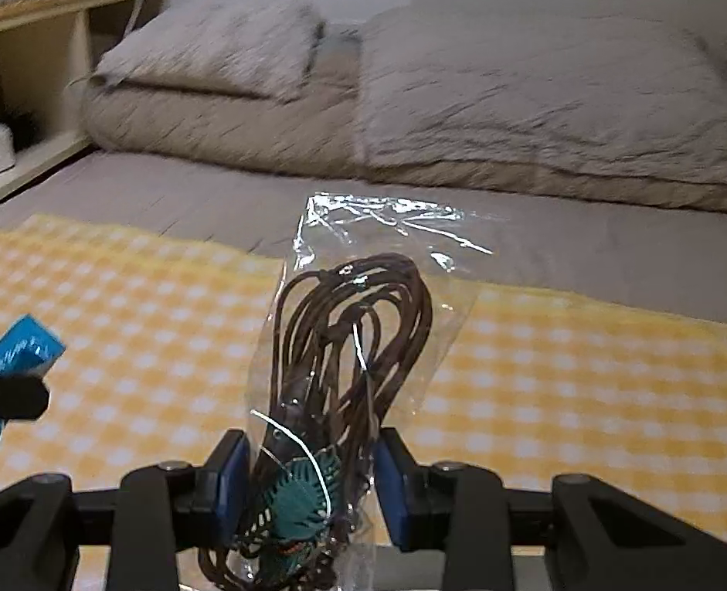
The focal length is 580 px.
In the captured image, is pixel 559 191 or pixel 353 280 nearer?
pixel 353 280

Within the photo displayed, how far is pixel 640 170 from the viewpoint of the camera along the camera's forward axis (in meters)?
0.818

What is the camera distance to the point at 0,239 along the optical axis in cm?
67.2

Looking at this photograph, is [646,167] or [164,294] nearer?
[164,294]

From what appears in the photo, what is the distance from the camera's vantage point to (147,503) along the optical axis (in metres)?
0.078

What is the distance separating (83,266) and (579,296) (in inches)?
22.81

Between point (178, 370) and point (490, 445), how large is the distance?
0.286m

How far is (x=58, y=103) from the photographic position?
3.151 feet

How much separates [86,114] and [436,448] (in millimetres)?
890

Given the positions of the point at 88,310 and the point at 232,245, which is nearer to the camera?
the point at 88,310

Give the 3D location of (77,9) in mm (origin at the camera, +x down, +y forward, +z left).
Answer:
(-528, 865, 512)

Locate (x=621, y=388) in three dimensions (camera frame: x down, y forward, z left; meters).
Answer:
(0.084, 0.487, -0.238)

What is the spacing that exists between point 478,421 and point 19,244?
615 millimetres

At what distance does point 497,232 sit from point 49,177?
0.740 metres

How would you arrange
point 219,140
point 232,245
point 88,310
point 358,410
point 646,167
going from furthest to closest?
1. point 219,140
2. point 646,167
3. point 232,245
4. point 88,310
5. point 358,410

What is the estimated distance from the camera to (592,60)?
0.892 meters

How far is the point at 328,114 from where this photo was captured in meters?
0.911

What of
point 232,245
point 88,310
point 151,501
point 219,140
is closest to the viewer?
point 151,501

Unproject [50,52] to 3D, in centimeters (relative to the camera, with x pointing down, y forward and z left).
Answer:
(-46.9, 91.3, 58.9)

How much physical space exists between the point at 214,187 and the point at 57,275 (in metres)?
0.313

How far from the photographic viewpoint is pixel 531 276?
2.131 feet

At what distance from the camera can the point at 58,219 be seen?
72.8 centimetres

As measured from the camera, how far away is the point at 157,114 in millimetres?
923
